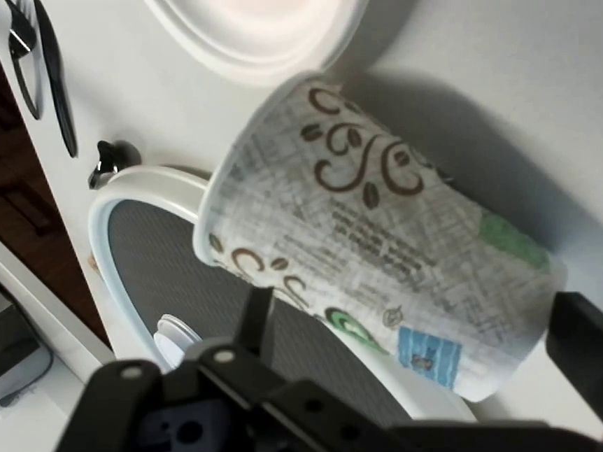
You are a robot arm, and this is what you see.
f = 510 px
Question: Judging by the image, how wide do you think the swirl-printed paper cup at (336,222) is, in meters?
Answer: Around 0.064 m, I'd say.

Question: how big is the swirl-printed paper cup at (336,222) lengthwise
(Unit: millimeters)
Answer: 110 mm.

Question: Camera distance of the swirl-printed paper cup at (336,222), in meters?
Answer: The depth is 0.158 m.

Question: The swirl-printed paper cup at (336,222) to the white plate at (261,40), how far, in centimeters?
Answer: About 10.9 cm.

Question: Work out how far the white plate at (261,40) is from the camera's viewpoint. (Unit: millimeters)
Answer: I'd estimate 222 mm.

